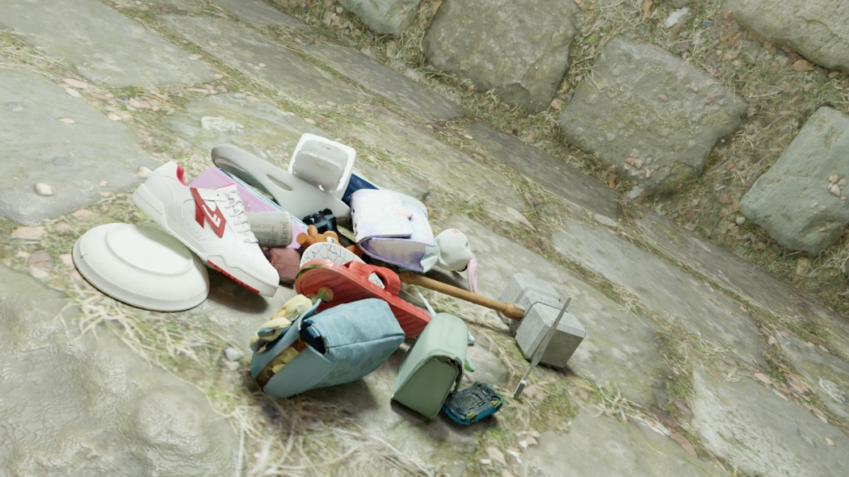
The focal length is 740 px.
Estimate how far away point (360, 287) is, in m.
0.973
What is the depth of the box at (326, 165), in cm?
127.7
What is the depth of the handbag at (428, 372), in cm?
97.6
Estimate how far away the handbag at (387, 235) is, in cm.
122.4
